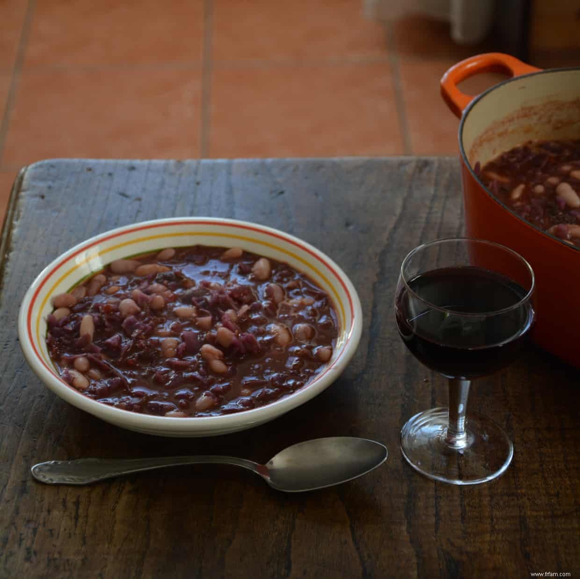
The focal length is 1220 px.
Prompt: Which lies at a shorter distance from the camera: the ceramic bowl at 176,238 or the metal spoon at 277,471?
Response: The metal spoon

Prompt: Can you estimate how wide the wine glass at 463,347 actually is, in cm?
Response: 6.2cm

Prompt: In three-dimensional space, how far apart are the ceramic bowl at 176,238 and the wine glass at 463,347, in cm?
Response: 25.3cm

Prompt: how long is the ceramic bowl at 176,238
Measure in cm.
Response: 21.1cm

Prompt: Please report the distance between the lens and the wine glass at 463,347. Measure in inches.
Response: 24.9in

